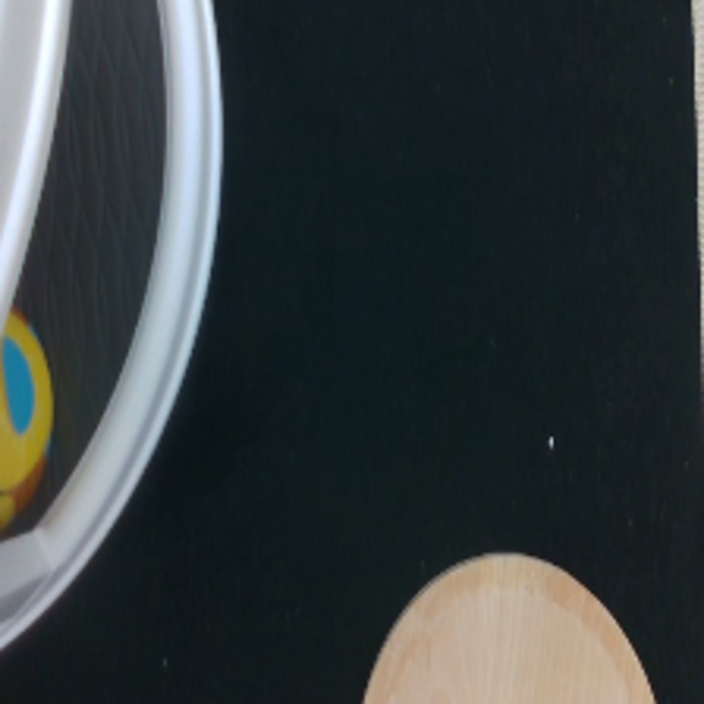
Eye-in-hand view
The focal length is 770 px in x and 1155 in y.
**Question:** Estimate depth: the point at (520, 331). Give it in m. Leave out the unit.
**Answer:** 0.338

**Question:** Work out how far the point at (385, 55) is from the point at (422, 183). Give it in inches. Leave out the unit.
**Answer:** 1.6

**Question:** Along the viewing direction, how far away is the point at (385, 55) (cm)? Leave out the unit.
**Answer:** 34.0

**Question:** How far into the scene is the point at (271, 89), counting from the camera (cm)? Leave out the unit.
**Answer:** 34.0

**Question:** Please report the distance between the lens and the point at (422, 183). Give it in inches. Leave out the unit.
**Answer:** 13.4

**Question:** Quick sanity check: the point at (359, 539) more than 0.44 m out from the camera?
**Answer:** no

